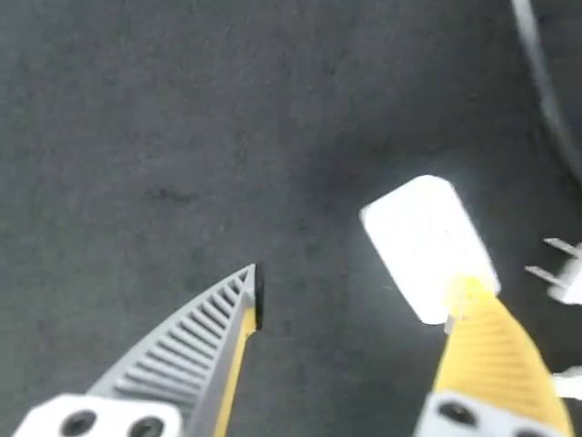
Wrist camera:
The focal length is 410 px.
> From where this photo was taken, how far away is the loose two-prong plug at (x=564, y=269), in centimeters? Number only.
16.3
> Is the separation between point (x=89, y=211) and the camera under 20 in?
Yes.
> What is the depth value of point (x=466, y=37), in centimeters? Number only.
14.7
